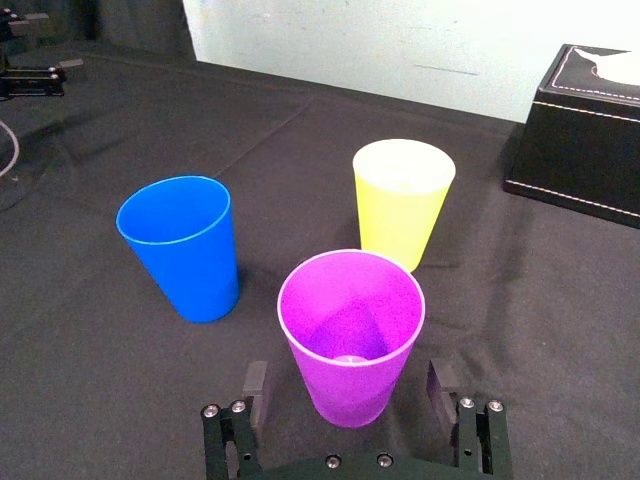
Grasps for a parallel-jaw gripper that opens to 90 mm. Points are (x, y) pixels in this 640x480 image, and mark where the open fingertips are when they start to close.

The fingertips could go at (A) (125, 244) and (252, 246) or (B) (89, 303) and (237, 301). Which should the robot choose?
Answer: A

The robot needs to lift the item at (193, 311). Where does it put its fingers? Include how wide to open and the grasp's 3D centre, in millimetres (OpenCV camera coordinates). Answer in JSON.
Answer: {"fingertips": [[116, 269], [253, 223]], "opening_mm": 85, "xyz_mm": [-84, -1, 243]}

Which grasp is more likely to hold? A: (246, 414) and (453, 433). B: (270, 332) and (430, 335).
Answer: B

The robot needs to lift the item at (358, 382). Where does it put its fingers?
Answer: [[262, 337], [439, 343]]

